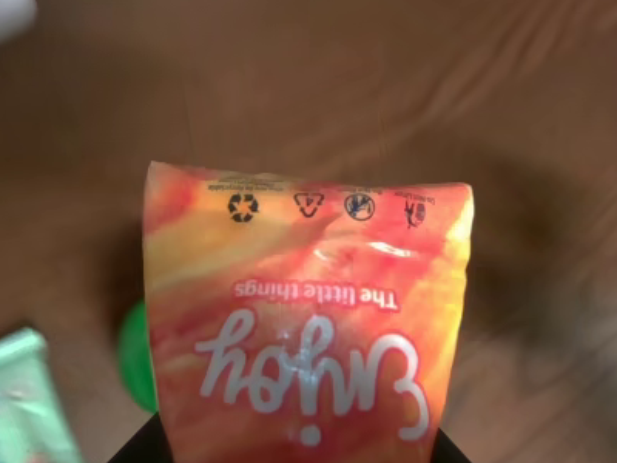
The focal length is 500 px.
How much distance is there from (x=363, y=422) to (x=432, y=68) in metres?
0.406

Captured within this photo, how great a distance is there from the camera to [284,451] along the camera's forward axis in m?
0.065

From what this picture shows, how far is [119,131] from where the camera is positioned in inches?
12.89

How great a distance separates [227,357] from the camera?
0.068 m

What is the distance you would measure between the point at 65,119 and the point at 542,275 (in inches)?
15.17

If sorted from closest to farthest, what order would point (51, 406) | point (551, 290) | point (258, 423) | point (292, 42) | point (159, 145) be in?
point (258, 423)
point (51, 406)
point (159, 145)
point (292, 42)
point (551, 290)

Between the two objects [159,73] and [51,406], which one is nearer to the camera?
[51,406]

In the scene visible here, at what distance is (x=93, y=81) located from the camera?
1.079 feet

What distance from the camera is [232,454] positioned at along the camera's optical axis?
6.5 centimetres

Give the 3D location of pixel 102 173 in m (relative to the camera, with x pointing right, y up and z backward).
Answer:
(-0.133, 0.037, -0.318)

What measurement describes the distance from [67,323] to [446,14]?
0.392 m

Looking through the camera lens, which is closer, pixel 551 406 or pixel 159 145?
pixel 159 145

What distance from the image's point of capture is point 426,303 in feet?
0.237

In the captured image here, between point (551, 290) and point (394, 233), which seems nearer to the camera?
point (394, 233)

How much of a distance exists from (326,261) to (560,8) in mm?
537

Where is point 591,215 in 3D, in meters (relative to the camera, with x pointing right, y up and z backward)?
(0.252, 0.014, -0.458)

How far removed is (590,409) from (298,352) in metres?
0.439

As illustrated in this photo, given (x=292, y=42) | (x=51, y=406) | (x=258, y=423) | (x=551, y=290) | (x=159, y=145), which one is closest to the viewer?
(x=258, y=423)

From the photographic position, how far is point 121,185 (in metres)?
0.320

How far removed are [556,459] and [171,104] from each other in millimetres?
395

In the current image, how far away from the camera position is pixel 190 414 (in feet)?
0.218

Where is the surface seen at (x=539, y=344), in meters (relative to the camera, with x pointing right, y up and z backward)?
(0.187, -0.092, -0.414)

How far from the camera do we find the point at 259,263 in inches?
2.80
